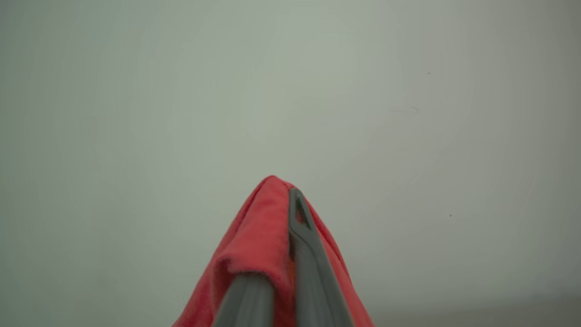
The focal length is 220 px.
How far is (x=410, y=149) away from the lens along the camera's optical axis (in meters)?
0.598

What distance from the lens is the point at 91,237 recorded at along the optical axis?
0.573 metres

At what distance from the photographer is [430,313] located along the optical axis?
63.0 centimetres

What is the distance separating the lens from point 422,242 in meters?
0.615

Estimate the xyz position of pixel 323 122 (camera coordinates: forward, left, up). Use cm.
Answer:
(58.6, -9.4, 15.7)

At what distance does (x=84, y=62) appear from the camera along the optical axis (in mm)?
549

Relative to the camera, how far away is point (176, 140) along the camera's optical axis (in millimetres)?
573

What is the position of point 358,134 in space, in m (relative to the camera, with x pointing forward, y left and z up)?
(0.591, -0.188, 0.127)

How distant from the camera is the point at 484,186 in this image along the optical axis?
0.613 meters

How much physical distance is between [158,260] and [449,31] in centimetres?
101.1

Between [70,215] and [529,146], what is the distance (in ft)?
4.301

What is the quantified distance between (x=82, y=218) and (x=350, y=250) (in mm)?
724

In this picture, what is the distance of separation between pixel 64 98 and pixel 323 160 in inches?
27.58

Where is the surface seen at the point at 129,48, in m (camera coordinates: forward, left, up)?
(0.552, 0.409, 0.345)

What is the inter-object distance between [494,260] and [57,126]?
4.227 ft

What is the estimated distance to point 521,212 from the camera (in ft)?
2.045

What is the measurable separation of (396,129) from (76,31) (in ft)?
2.904

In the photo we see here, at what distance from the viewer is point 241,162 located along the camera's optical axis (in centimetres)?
58.4
